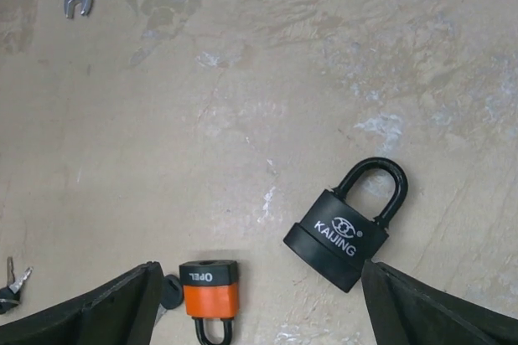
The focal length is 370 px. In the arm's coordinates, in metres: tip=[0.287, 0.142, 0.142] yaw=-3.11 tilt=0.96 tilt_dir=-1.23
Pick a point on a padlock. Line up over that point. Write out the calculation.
Padlock: at (335, 239)
Where the gripper would land: (324, 247)
Gap right in the picture ≈ 0.007 m
Gap up in the picture ≈ 0.006 m
Picture right, in the arm's axes = (cos(yaw), sin(yaw)) = (cos(-3.11), sin(-3.11)) = (-1.000, -0.032)
Picture up, in the arm's axes = (-sin(yaw), cos(yaw)) = (0.032, -1.000)
Move = gap right × picture right + gap up × picture up = 0.007 × (-1.000, -0.032) + 0.006 × (0.032, -1.000) = (-0.007, -0.006) m
Goal = tip + move = (0.287, 0.142) + (-0.007, -0.006) = (0.280, 0.136) m
Length of the move = √((-0.007)² + (-0.006)²) = 0.009 m
Lined up before moving (within 0.02 m)? 0.009 < 0.02, so yes
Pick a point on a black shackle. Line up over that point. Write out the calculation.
Black shackle: at (375, 162)
Where the gripper would land: (324, 247)
Gap right in the picture ≈ 0.031 m
Gap up in the picture ≈ 0.057 m
Picture right, in the arm's axes = (cos(yaw), sin(yaw)) = (cos(-3.11), sin(-3.11)) = (-1.000, -0.032)
Picture up, in the arm's axes = (-sin(yaw), cos(yaw)) = (0.032, -1.000)
Move = gap right × picture right + gap up × picture up = 0.031 × (-1.000, -0.032) + 0.057 × (0.032, -1.000) = (-0.029, -0.058) m
Goal = tip + move = (0.287, 0.142) + (-0.029, -0.058) = (0.258, 0.084) m
Length of the move = √((-0.029)² + (-0.058)²) = 0.065 m
Lined up before moving (within 0.02 m)? 0.065 ≥ 0.02, so no
